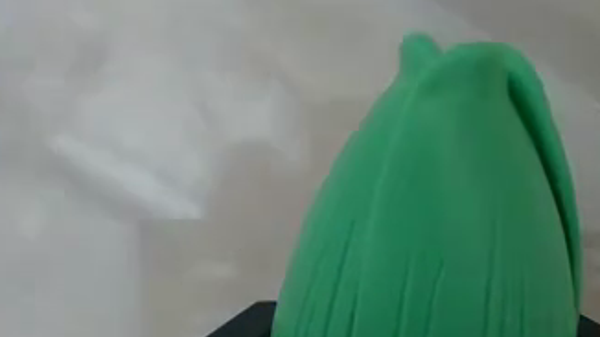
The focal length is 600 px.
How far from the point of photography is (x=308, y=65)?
14.8cm

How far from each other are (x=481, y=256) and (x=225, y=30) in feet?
0.35

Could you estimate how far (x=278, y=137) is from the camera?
14.8 centimetres

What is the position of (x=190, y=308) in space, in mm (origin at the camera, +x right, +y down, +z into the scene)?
(-27, 36, 152)

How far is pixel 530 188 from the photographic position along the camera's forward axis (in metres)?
0.07

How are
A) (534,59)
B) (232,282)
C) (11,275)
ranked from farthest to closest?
(11,275), (232,282), (534,59)

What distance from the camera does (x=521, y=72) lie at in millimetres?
79

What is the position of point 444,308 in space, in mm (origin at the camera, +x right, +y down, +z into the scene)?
(17, 17, 69)

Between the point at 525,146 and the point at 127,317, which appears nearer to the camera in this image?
the point at 525,146

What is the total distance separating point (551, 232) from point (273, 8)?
10.0 cm

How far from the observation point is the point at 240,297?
147 millimetres

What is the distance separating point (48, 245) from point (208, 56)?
0.07 meters

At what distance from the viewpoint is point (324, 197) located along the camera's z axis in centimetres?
8.2

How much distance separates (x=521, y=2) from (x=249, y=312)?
3.48 inches

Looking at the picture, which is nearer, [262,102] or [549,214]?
[549,214]

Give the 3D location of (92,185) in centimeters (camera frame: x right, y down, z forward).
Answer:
(-5.5, 0.5, 16.7)

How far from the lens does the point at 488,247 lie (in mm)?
70

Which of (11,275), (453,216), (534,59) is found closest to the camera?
(453,216)

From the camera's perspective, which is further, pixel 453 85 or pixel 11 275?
pixel 11 275

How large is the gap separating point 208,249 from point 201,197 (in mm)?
13

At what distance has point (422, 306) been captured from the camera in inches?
2.71

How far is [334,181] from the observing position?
0.08 metres

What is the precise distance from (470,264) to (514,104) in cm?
2.4
